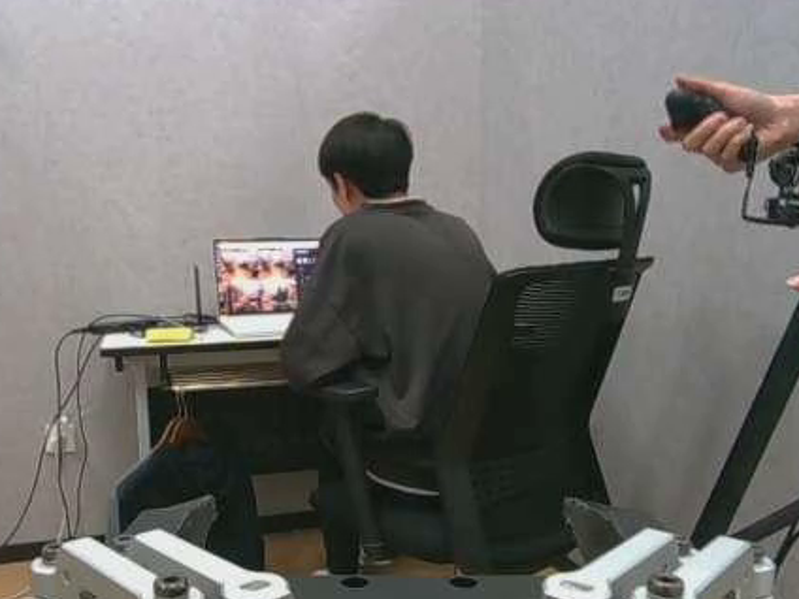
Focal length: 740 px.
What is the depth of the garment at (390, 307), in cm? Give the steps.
Real span ≈ 39.0 cm
Endpoints: (363, 381), (429, 206)
Apparent span = √((429 − 363)² + (381 − 206)²) = 187 px
Depth = focal length × real span ÷ apparent span = 740 × 39.0 ÷ 187 = 154.3 cm
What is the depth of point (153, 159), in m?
2.263
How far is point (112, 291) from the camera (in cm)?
228.0
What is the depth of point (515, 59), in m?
2.281
